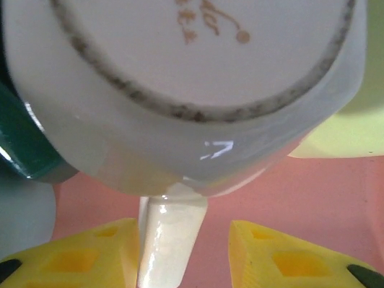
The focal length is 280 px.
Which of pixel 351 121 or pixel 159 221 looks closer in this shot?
pixel 159 221

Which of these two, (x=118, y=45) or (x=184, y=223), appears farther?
(x=184, y=223)

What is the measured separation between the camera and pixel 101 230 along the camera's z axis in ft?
0.263

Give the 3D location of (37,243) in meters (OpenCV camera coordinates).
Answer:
(-0.064, 0.041, 0.114)

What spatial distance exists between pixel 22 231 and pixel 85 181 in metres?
0.043

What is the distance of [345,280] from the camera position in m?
0.059

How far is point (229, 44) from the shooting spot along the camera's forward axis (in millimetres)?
39

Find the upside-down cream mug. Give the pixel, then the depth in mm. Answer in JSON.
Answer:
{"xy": [183, 54], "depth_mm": 38}

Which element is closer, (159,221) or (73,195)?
(159,221)

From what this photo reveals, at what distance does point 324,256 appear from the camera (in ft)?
0.224

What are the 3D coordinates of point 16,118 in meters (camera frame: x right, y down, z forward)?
(-0.048, -0.007, 0.075)

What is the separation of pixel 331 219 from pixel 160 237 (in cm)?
12.9

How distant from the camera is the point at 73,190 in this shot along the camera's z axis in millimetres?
138

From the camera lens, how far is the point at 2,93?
0.070 metres

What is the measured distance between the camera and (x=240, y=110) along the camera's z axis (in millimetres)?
39

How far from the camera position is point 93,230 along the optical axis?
80mm

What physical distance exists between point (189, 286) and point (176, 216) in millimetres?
95

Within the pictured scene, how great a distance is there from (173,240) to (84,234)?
0.025 meters
